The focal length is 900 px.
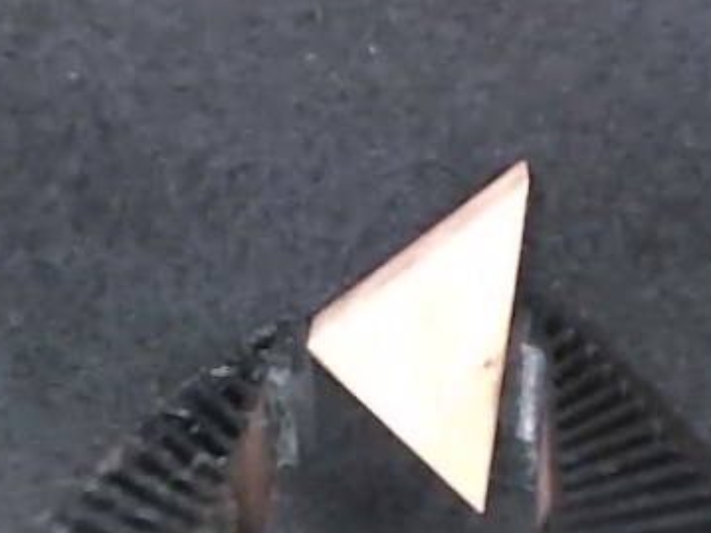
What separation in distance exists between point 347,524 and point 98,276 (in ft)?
0.171

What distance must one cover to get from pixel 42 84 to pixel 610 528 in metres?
0.077

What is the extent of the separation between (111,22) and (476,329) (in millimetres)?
56

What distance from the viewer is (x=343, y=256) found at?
11.1 cm

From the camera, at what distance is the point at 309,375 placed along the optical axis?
0.119 m

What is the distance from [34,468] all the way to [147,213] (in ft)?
0.156

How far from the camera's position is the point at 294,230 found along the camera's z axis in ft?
0.359

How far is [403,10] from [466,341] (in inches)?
1.65

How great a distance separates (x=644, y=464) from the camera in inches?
3.83

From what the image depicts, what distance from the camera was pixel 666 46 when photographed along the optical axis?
0.095m

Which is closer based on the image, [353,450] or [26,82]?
[26,82]

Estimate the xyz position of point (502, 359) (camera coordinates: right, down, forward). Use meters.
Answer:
(0.019, 0.012, 0.114)

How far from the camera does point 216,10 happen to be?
0.096m

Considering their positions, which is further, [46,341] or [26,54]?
[46,341]

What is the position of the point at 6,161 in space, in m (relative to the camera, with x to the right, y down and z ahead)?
(-0.041, -0.012, 0.107)

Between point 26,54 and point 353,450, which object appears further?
point 353,450

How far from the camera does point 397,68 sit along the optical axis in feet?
0.322

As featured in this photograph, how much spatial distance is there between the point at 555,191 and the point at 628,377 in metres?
0.025

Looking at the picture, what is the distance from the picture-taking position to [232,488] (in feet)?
0.326

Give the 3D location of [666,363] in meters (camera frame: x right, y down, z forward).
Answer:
(0.040, 0.012, 0.116)

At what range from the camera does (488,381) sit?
0.115 metres
